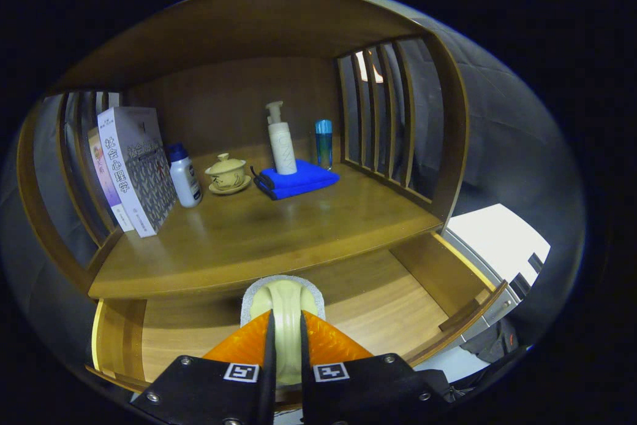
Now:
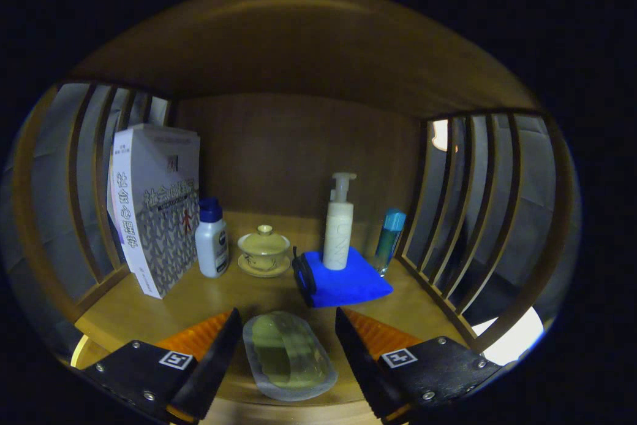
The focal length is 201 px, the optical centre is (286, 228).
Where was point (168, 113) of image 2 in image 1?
[121, 102]
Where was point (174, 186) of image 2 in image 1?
[145, 143]
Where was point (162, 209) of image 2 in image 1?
[141, 160]
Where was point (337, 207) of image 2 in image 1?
[274, 127]
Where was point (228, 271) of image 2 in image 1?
[203, 199]
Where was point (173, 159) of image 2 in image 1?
[141, 124]
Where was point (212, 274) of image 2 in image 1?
[191, 203]
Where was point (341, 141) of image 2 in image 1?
[265, 83]
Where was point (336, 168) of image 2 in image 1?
[268, 103]
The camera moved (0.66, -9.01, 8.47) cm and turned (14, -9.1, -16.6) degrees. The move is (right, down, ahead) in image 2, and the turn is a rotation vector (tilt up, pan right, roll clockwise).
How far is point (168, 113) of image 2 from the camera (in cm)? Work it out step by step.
In image 1: (121, 102)
Lens distortion: too large to triangulate
Depth by eye ≈ 29.1 cm
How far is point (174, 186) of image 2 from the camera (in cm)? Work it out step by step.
In image 1: (145, 143)
Lens distortion: too large to triangulate
Depth by eye ≈ 24.9 cm
